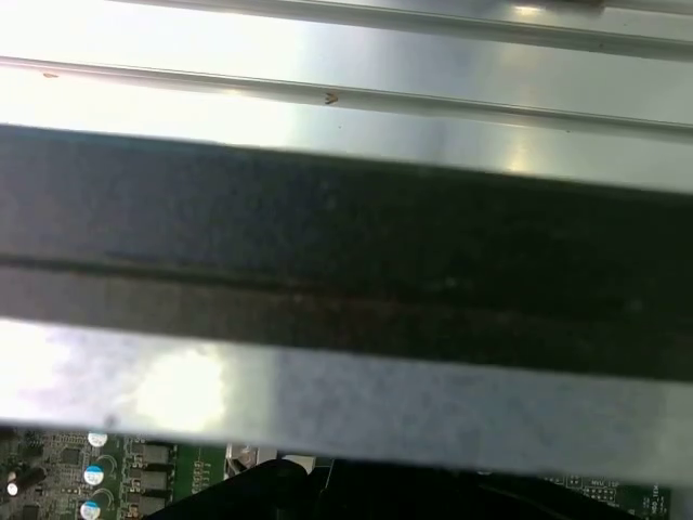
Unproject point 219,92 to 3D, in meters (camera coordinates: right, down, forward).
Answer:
(-0.059, -0.082, 0.202)

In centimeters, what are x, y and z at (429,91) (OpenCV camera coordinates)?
(4.0, -8.2, 20.3)

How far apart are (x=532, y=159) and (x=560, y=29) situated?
0.064 m

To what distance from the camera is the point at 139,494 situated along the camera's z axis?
0.566 ft

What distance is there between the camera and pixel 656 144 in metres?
0.203

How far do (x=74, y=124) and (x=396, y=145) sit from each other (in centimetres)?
15.3

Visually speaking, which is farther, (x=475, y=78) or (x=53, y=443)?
(x=475, y=78)

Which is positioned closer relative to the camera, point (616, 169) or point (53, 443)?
point (53, 443)

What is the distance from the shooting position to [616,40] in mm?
203

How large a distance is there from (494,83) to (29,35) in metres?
0.220

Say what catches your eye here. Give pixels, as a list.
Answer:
- dark case wall (347,261)

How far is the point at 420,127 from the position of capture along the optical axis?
0.204 m

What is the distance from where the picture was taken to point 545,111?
0.202 m

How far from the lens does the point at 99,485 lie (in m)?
0.173

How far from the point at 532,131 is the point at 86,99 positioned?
0.212 meters

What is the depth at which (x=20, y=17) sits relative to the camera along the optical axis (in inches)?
7.83

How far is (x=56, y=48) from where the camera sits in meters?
0.200
